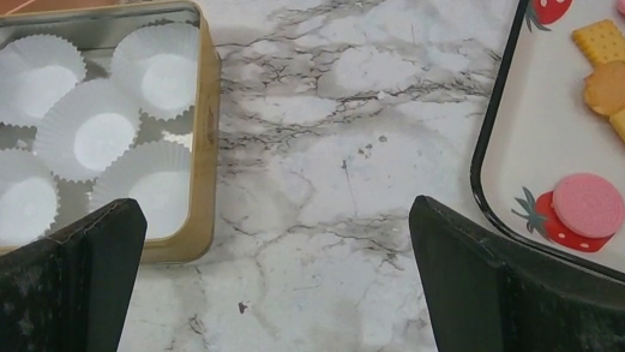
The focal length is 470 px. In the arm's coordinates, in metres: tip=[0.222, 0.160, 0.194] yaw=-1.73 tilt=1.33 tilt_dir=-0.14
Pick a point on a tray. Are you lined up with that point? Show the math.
Tray: at (541, 136)
Spot straight below the gripper: (310, 298)
Offset right in the image ≈ 0.171 m
Offset up in the image ≈ 0.107 m
Image right, in the arm's axes = (cos(yaw), sin(yaw)) = (cos(-1.73), sin(-1.73)) = (-0.159, -0.987)
Image up, in the arm's axes = (-sin(yaw), cos(yaw)) = (0.987, -0.159)
Move = offset right * image right + offset up * image up = 0.171 * (-0.159, -0.987) + 0.107 * (0.987, -0.159) = (0.078, -0.186) m
Target = tip + move = (0.222, 0.160) + (0.078, -0.186) = (0.300, -0.026) m
Length of the move = sqrt(0.078^2 + (-0.186)^2) = 0.202 m
Lined up (within 0.02 m)? 0.202 >= 0.02, so no
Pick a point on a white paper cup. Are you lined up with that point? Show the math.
White paper cup: at (90, 126)
Spot straight below the gripper: (310, 298)
Offset right in the image ≈ -0.167 m
Offset up in the image ≈ 0.132 m
Image right, in the arm's axes = (cos(yaw), sin(yaw)) = (cos(-1.73), sin(-1.73)) = (-0.159, -0.987)
Image up, in the arm's axes = (-sin(yaw), cos(yaw)) = (0.987, -0.159)
Move = offset right * image right + offset up * image up = -0.167 * (-0.159, -0.987) + 0.132 * (0.987, -0.159) = (0.157, 0.144) m
Target = tip + move = (0.222, 0.160) + (0.157, 0.144) = (0.379, 0.304) m
Length of the move = sqrt(0.157^2 + 0.144^2) = 0.213 m
Lined up (within 0.02 m)? 0.213 >= 0.02, so no
